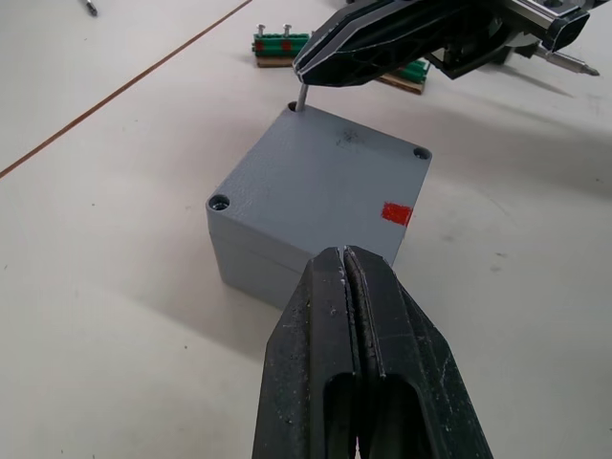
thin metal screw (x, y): column 301, row 96
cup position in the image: cup not visible
